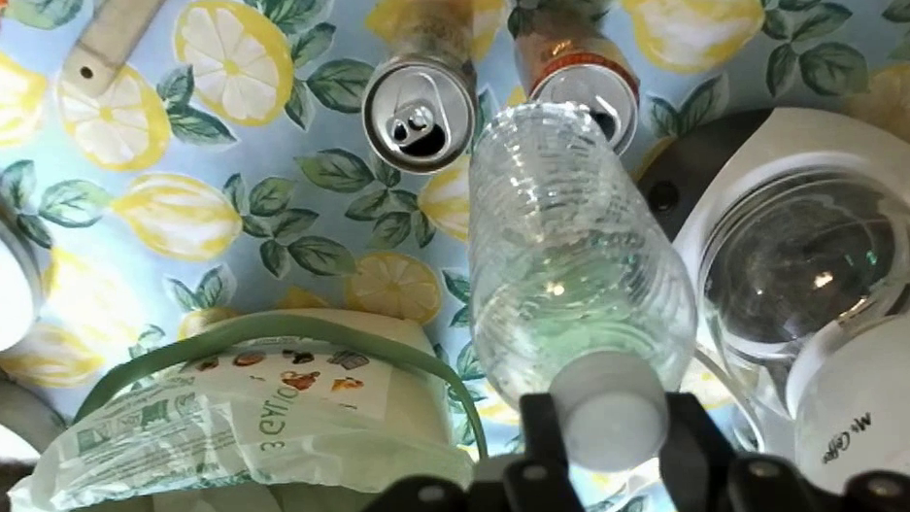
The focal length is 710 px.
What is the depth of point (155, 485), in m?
0.404
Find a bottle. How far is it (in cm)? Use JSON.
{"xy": [581, 288], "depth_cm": 19.0}
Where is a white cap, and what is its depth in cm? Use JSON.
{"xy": [607, 392], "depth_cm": 16.2}
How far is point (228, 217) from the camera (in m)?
0.534
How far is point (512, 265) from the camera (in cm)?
20.3
